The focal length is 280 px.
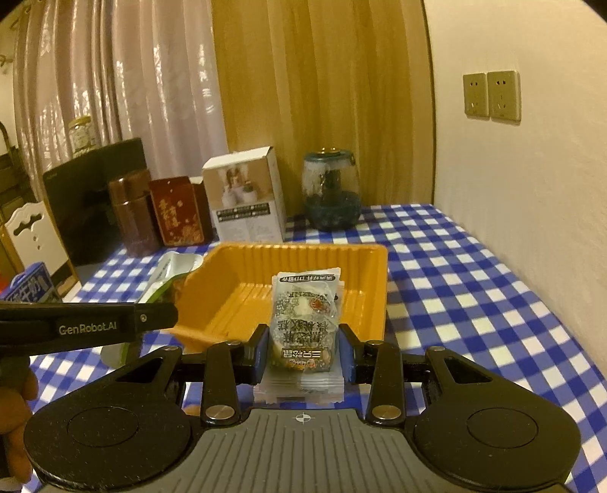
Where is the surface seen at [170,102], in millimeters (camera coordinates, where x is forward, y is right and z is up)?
(1245, -719, 872)

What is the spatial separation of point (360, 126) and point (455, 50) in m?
0.30

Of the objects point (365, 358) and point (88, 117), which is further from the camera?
point (88, 117)

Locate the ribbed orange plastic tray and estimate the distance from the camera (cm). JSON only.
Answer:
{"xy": [242, 299], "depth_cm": 43.3}

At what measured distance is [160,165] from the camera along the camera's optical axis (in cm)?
141.9

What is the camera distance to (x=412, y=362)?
3.36 inches

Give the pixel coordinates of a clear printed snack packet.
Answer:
(306, 314)

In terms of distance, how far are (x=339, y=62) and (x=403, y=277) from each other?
49.3 cm

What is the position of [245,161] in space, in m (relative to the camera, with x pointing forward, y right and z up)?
(0.499, -0.107, 0.188)

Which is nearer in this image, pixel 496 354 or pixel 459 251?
pixel 496 354

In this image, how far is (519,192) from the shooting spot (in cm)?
35.8

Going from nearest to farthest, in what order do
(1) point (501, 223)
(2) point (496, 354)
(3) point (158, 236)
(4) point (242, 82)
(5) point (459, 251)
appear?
(2) point (496, 354)
(1) point (501, 223)
(5) point (459, 251)
(4) point (242, 82)
(3) point (158, 236)

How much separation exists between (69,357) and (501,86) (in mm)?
835

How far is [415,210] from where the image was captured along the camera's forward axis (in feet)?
2.17

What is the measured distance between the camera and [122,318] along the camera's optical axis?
119mm

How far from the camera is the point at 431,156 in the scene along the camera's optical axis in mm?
640

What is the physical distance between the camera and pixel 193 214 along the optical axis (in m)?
0.58

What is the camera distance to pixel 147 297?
0.19 m

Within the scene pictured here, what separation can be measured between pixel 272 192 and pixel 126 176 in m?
0.35
